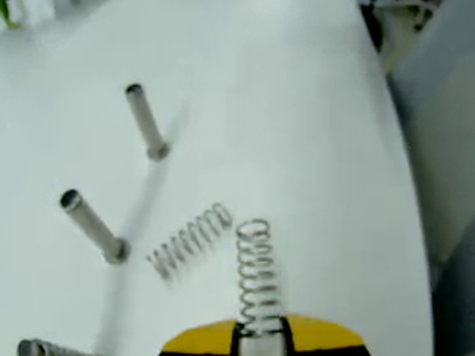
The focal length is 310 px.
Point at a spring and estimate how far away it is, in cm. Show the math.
Position in the image: (206, 227)
Opposite edges: (156, 269), (227, 211)
Apparent size = √((227 - 156)² + (269 - 211)²) = 92 px
True size ≈ 5.4 cm
Distance = focal length · true size / apparent size = 310 · 5.4 / 92 = 18.2 cm
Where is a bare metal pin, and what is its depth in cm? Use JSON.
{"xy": [115, 247], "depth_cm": 16.3}
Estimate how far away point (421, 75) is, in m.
0.236
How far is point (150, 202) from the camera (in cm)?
19.5
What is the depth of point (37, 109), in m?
0.273
